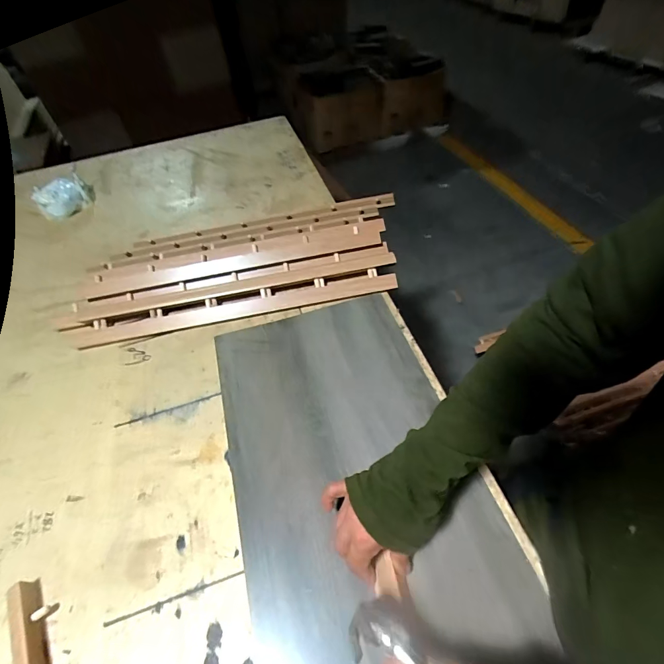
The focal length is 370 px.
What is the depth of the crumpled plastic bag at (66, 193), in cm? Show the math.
Opposite edges: (38, 209), (91, 187)
Physical size ≈ 13.9 cm
Size in the image = √((91 − 38)² + (209 − 187)²) = 57 px
Distance = focal length × physical size ÷ size in the image = 370 × 13.9 ÷ 57 = 90.2 cm
